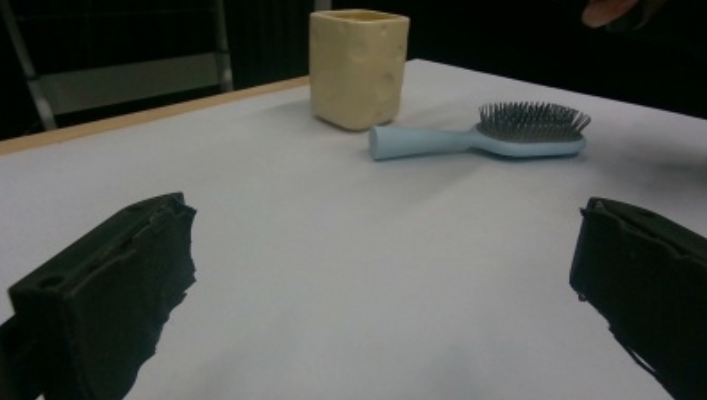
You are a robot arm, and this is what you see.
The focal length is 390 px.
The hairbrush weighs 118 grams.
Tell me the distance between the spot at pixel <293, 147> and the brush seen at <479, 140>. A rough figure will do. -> 18 cm
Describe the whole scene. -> A hairbrush lies on a table with its bristles facing up, next to an open-topped, squarish container with round dimples. Two dark gripper fingers reach in from the left and right edges. The background is mostly dark.
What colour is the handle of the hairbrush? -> Light blue
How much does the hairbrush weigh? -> 118 grams
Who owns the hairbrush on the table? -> The photo can't show who owns the hairbrush.
